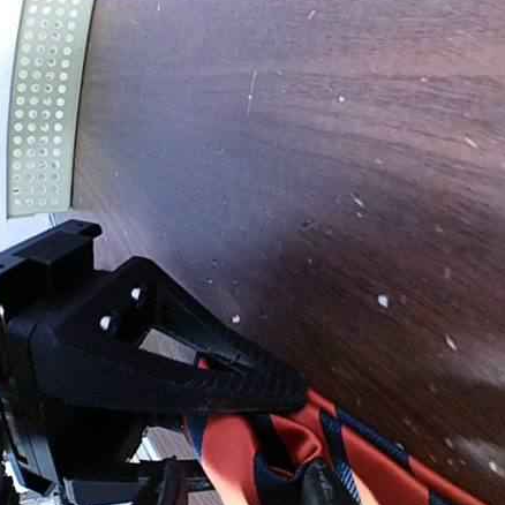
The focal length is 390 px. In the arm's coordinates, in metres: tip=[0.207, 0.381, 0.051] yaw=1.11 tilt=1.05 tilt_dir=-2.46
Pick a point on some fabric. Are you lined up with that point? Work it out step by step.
Fabric: pixel (255, 455)
Spot straight below the gripper: (242, 475)
Error right in the picture ≈ -0.005 m (measured in the arm's xy plane; from this camera angle, the point appears right of the landing spot)
Error up in the picture ≈ 0.002 m
Picture right, in the arm's axes = (cos(yaw), sin(yaw)) = (cos(1.11), sin(1.11)) = (0.445, 0.896)
Picture up, in the arm's axes = (-sin(yaw), cos(yaw)) = (-0.896, 0.445)
Move = error right × picture right + error up × picture up = -0.005 × (0.445, 0.896) + 0.002 × (-0.896, 0.445) = (-0.004, -0.004) m
Target = tip + move = (0.207, 0.381) + (-0.004, -0.004) = (0.203, 0.377) m
Length of the move = √((-0.004)² + (-0.004)²) = 0.006 m
Lined up (within 0.02 m)? 0.006 < 0.02, so yes
